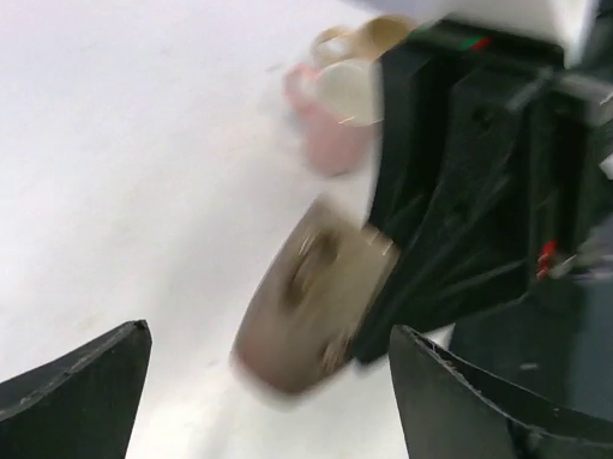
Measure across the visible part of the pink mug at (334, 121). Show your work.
True size ≈ 12.3 cm
Opposite edges: (329, 66), (340, 174)
Size in the image = sqrt((340 - 329)^2 + (174 - 66)^2) = 109 px
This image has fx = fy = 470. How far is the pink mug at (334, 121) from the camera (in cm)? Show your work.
Distance from the camera = focal length * true size / size in the image = 470 * 12.3 / 109 = 53.0 cm
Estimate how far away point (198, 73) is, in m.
0.593
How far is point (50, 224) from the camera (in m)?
0.490
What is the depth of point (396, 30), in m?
0.570
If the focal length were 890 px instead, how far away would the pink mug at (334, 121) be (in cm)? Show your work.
Distance from the camera = focal length * true size / size in the image = 890 * 12.3 / 109 = 100.4 cm
